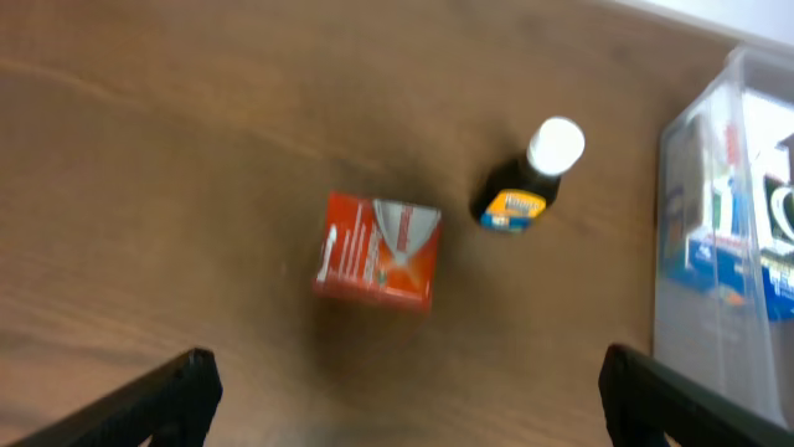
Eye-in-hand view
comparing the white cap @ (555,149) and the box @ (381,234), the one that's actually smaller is the white cap.
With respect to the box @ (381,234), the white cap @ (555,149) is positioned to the right in the frame.
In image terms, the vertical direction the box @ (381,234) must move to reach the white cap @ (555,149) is up.
